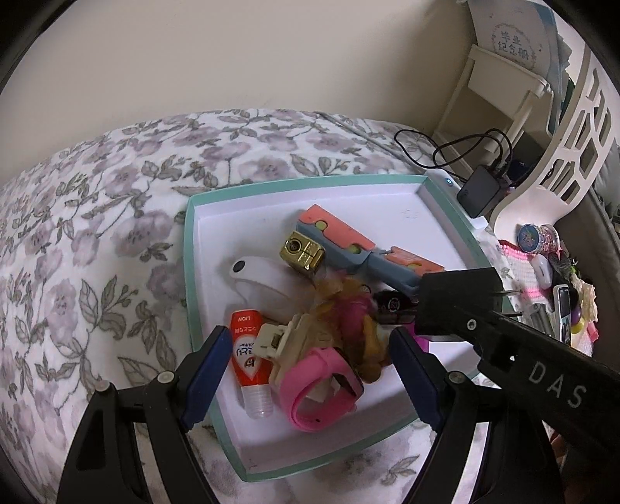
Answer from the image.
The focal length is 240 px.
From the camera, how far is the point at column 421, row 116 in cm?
approximately 43.8 centimetres
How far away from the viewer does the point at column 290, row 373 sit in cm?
approximately 12.0 centimetres
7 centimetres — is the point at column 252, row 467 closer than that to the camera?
no
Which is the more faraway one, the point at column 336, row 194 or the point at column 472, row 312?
the point at column 336, row 194
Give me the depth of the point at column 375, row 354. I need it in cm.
approximately 12.7 centimetres
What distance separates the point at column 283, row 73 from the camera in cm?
approximately 33.0 centimetres
